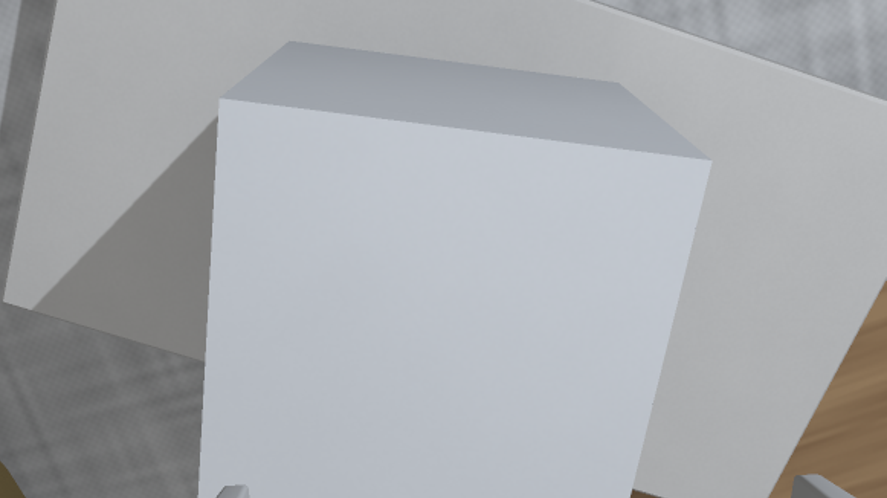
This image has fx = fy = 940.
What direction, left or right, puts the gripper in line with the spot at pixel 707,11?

right

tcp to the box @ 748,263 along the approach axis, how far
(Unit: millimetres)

87 mm

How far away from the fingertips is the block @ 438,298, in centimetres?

3.1 cm

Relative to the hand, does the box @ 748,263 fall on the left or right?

right

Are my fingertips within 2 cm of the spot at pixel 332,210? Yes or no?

no

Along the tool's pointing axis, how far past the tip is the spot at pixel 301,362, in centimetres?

2.7 cm

